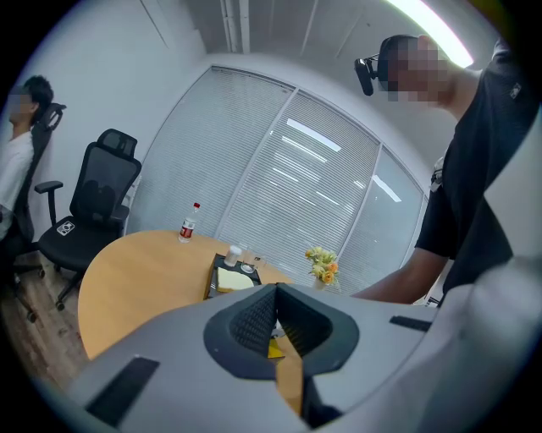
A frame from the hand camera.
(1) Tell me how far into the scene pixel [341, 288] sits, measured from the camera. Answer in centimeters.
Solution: 116.7 centimeters
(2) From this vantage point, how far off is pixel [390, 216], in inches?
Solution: 45.3 inches
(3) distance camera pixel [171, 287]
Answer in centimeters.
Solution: 31.5 centimeters
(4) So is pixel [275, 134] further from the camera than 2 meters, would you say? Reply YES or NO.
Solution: NO
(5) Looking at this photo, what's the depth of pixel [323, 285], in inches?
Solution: 17.7 inches
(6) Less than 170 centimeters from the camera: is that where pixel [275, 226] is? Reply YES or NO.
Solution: YES
